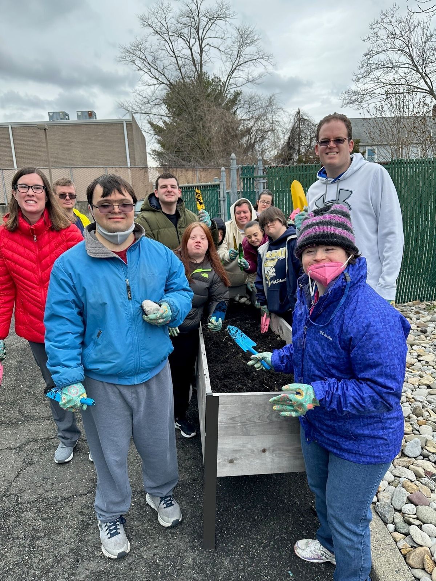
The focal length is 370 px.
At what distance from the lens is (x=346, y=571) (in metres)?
1.65

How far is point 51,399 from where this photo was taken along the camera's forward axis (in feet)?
9.75

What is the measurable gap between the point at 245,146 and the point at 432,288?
18.1m

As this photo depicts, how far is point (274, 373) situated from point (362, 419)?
129 centimetres

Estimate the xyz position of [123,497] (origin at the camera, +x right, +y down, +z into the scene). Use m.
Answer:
(-0.57, 1.25, 2.21)

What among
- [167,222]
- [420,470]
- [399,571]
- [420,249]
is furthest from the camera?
[420,249]

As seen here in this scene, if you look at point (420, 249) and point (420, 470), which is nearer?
point (420, 470)

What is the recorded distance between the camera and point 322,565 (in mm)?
2006

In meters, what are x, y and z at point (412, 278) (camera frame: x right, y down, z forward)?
(3.22, -0.20, 6.07)

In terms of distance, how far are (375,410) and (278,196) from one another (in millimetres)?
5956

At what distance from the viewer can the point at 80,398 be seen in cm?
179

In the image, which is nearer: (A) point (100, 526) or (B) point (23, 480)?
(A) point (100, 526)

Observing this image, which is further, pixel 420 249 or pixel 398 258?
pixel 420 249

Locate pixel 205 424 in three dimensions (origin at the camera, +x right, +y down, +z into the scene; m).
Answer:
(-0.07, 0.75, 2.06)

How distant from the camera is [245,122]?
867 inches

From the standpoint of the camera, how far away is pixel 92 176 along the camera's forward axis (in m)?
20.5

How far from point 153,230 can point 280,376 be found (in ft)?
5.62

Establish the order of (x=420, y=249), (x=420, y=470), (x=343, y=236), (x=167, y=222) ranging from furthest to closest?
(x=420, y=249) → (x=167, y=222) → (x=420, y=470) → (x=343, y=236)

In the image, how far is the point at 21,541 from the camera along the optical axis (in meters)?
2.28

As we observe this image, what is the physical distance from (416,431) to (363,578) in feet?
5.49

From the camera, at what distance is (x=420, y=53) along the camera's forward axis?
862 centimetres

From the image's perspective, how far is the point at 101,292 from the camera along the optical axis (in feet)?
6.09

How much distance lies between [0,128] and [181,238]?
32007mm
